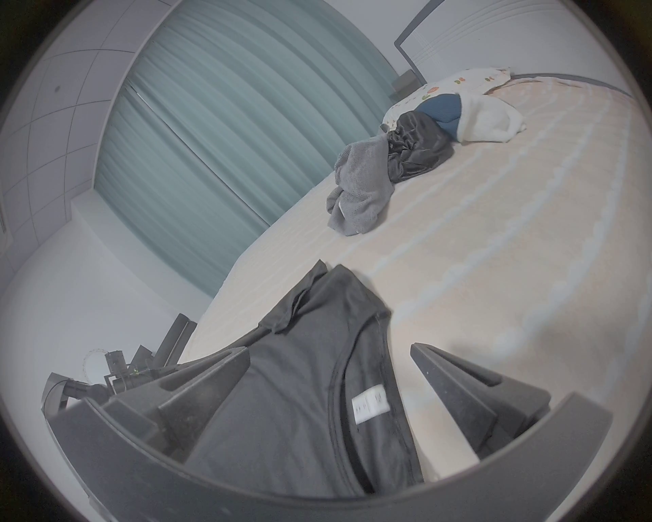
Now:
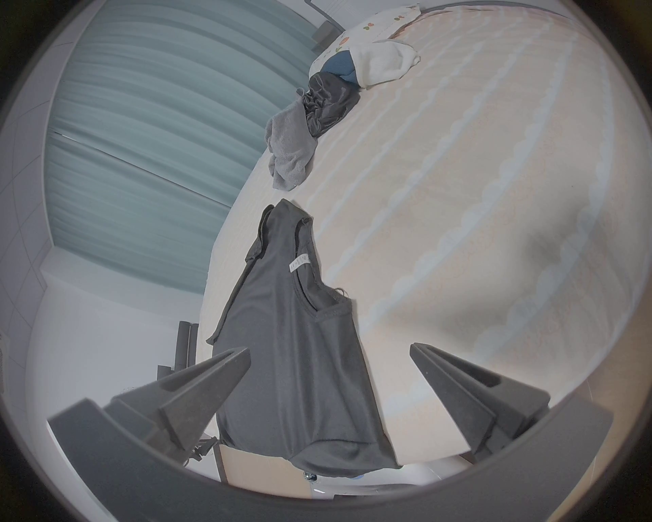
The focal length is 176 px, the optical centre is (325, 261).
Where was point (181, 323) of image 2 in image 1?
[180, 316]
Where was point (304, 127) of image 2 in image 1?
[383, 167]
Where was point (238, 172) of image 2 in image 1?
[287, 193]
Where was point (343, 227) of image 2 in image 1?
[440, 331]
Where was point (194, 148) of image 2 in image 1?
[253, 157]
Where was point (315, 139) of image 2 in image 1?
[392, 184]
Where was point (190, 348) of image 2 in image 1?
[179, 341]
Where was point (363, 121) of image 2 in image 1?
[465, 181]
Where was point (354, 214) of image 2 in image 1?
[461, 316]
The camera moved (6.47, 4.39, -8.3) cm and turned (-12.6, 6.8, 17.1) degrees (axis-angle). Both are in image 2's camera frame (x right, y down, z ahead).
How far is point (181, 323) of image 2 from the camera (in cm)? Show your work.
Same point in image 1: (180, 316)
Lens distortion: too large to triangulate
Depth by eye ≈ 191.8 cm
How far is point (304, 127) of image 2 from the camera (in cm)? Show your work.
Same point in image 1: (383, 167)
Lens distortion: too large to triangulate
Depth by eye ≈ 36.9 cm
